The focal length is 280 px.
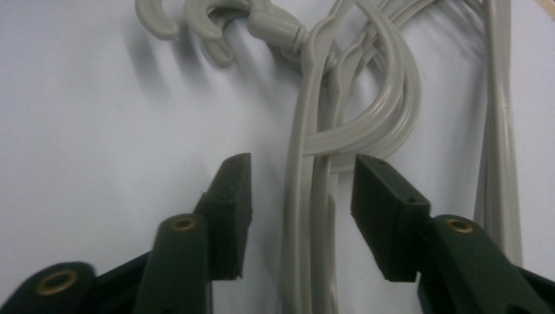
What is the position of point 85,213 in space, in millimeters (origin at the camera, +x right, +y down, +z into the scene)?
(-77, 23, 114)

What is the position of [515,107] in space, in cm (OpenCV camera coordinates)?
(17.4, -3.6, 20.5)

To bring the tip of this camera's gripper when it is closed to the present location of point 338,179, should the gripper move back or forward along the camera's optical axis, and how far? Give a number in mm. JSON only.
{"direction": "forward", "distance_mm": 25}

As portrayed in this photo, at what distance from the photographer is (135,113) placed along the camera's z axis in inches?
5.34

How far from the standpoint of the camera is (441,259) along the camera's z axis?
6.2 cm

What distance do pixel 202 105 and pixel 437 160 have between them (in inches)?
5.44

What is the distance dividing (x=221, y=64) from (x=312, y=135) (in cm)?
7.6

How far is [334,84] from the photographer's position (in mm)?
155

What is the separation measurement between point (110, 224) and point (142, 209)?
13 mm

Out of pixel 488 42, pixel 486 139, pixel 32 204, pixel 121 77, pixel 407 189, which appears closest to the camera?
pixel 407 189

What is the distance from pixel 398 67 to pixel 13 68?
0.640ft

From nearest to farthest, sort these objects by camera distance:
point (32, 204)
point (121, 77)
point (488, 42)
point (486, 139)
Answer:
point (32, 204) < point (121, 77) < point (486, 139) < point (488, 42)

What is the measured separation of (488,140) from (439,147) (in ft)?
0.093

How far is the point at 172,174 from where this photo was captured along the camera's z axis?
128 millimetres

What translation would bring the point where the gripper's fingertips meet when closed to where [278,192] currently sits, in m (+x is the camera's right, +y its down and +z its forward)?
(-0.008, 0.008, 0.024)

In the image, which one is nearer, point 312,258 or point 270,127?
point 312,258

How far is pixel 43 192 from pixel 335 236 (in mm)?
125

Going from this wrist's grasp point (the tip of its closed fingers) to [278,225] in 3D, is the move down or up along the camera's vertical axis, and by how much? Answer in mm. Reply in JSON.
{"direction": "down", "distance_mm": 23}

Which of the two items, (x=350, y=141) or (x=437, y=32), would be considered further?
(x=437, y=32)

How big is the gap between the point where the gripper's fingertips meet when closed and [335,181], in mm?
32

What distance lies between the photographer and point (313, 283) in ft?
0.388

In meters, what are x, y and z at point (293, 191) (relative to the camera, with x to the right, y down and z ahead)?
(0.006, 0.012, 0.102)

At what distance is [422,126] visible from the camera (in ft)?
0.575

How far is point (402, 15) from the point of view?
8.20 inches

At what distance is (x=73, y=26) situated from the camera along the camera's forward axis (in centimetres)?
14.6

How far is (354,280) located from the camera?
0.128m
